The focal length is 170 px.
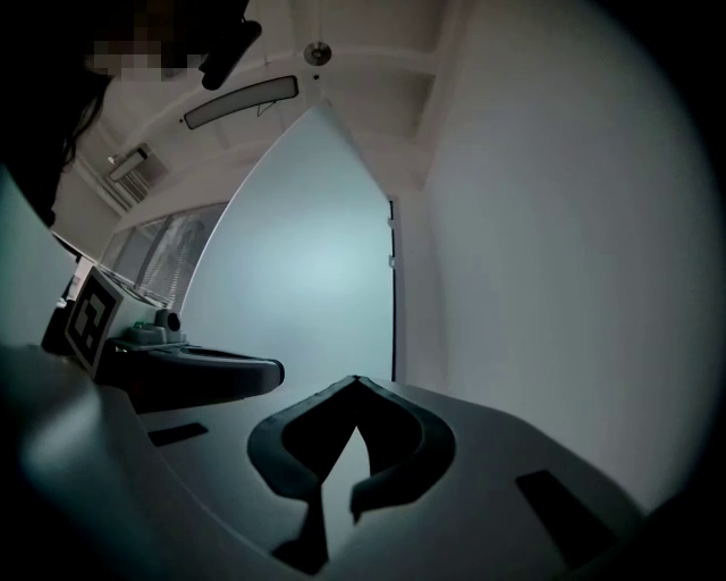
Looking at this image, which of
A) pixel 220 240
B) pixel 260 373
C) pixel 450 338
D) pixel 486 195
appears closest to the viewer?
pixel 260 373

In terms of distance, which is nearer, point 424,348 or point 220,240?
point 220,240

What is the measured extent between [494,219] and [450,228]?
363 mm

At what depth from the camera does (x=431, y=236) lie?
1155 mm

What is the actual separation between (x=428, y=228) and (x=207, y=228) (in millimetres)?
1928

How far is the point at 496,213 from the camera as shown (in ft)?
1.65

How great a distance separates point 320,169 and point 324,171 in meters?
0.03

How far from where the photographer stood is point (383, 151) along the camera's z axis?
1.61 m

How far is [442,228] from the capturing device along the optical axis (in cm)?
97.1

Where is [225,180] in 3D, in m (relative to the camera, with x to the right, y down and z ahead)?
(-1.526, -1.272, 1.445)

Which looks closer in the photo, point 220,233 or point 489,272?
point 220,233

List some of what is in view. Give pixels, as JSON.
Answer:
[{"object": "pale wall", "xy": [545, 227]}]

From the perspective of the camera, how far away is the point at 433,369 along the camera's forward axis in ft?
2.82

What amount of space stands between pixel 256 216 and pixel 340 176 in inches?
19.32

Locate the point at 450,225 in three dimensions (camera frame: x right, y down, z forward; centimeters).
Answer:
(51.8, -38.4, 87.1)

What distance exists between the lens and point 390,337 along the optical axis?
91.5 cm

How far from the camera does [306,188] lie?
457mm

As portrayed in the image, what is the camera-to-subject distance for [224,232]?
0.26m
